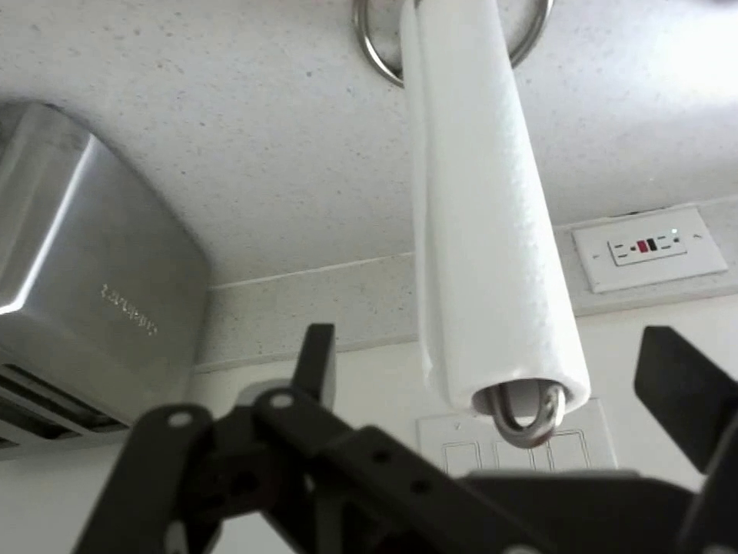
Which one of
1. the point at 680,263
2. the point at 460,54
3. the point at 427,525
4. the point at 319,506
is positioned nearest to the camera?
the point at 427,525

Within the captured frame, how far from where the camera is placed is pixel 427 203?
28.5 cm

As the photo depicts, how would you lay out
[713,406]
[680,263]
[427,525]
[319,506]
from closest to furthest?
[427,525] < [319,506] < [713,406] < [680,263]

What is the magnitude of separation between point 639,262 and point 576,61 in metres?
0.230

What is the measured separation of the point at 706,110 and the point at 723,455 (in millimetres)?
489

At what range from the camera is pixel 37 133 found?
1.425 ft

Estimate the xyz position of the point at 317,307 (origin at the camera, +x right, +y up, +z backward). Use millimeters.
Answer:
(-59, -35, -641)

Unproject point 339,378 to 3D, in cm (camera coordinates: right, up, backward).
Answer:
(-3.1, -10.8, -59.6)

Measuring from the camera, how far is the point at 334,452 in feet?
0.297

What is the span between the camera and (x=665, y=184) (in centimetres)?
56.1

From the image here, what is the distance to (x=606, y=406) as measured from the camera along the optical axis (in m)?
0.513

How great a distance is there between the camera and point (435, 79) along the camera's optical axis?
329 mm

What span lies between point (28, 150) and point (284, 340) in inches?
12.13

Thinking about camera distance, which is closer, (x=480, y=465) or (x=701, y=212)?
(x=480, y=465)

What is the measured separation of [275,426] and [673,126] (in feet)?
1.680

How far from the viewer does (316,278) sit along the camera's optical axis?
0.660m

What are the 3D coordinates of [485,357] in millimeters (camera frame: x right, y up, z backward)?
(46, -32, -222)

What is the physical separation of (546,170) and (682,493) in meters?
0.486

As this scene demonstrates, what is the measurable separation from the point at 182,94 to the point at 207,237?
0.184 m

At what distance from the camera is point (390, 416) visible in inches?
21.96

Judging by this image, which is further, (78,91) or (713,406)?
(78,91)

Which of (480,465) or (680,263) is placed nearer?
(480,465)

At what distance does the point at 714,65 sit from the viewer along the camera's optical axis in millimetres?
447
